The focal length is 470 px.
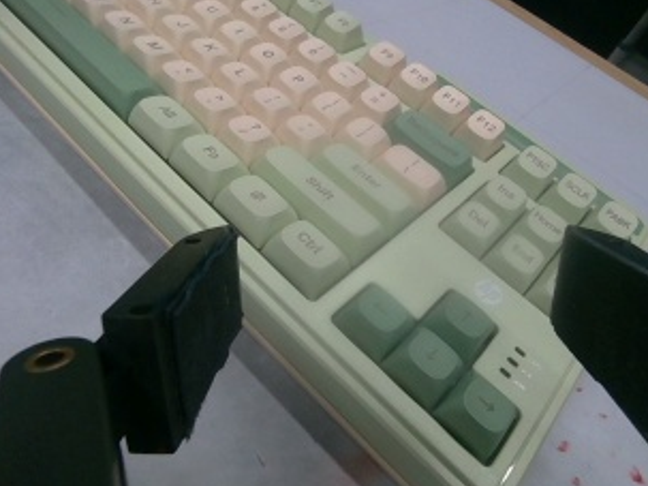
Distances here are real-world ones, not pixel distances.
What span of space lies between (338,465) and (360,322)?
0.04 metres

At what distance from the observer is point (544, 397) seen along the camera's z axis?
0.436ft

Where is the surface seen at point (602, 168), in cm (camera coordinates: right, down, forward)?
(17.1, -4.6, 27.2)

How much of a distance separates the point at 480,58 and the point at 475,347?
258 millimetres

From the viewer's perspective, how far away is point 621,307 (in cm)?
7.5

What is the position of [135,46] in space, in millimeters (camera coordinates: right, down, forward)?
(-71, -75, 182)

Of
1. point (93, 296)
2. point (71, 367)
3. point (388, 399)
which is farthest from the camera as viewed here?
point (93, 296)

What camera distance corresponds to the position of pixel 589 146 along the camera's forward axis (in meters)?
0.28

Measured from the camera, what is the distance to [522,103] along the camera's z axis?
297 millimetres

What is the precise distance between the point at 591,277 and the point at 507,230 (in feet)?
0.29

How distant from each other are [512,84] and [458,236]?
20.1 cm

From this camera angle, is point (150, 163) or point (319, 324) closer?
point (319, 324)

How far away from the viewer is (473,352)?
134mm

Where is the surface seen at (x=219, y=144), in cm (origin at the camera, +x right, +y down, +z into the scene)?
(-3.5, -3.3, 16.0)

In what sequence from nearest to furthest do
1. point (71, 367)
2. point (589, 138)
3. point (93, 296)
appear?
point (71, 367)
point (93, 296)
point (589, 138)

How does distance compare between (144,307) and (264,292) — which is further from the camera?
(264,292)

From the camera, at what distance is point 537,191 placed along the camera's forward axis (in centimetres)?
18.3

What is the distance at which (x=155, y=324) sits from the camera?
6.6 centimetres

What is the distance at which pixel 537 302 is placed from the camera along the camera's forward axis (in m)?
0.15

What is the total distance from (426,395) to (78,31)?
0.18 metres

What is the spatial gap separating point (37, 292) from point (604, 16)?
1727 millimetres

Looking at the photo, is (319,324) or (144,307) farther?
(319,324)

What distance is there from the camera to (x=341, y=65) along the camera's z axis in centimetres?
19.9
